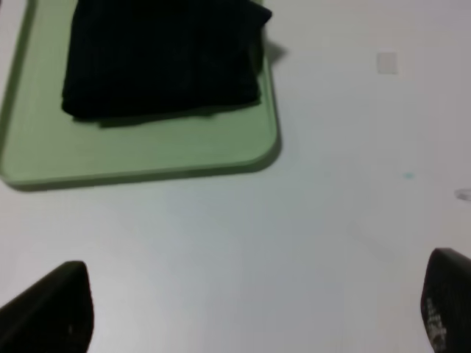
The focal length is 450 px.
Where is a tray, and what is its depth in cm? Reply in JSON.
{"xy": [49, 151], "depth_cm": 41.4}
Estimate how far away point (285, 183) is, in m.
0.39
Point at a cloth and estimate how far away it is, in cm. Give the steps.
Location: (146, 56)
Edges: (68, 59), (250, 59)
Apparent span = 250 - 68 = 182 px
Real span ≈ 16.9 cm
Distance = focal length × real span / apparent span = 450 × 16.9 / 182 = 41.8 cm
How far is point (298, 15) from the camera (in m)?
0.50
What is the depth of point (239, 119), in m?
0.43
